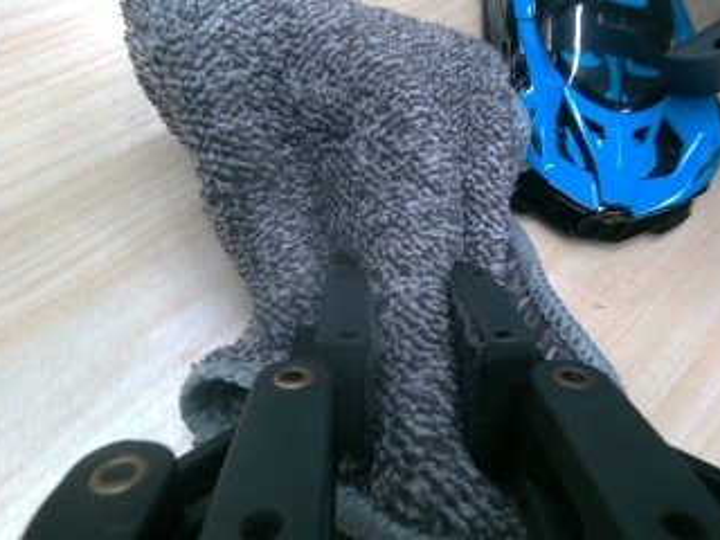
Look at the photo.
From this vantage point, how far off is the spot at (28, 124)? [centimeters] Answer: 13.9
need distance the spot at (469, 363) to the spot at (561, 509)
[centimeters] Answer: 2.2
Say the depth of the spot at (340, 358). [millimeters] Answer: 70
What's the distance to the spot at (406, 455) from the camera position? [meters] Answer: 0.071
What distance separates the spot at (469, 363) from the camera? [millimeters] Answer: 72
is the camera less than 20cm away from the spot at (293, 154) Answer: Yes
